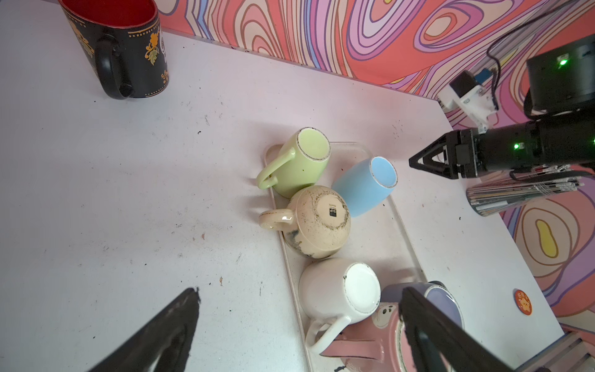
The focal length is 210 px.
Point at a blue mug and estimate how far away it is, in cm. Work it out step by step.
Position in the image: (366, 183)
Opposite edges: (354, 165), (380, 202)
Apparent size = √((380 - 354)² + (202 - 165)²) = 45 px
True size ≈ 7.1 cm
Distance = focal length · true size / apparent size = 210 · 7.1 / 45 = 33.1 cm
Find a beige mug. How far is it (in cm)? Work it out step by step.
Position in the image: (312, 222)
Opposite edges: (285, 241), (345, 204)
Apparent size = √((345 - 285)² + (241 - 204)²) = 70 px
True size ≈ 10.0 cm
Distance = focal length · true size / apparent size = 210 · 10.0 / 70 = 30.0 cm
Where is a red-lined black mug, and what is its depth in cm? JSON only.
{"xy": [116, 27], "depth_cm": 25.9}
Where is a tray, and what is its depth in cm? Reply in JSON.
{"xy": [379, 244], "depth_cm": 40.7}
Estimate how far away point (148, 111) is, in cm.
34.7
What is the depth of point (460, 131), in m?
0.30
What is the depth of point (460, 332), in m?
0.07
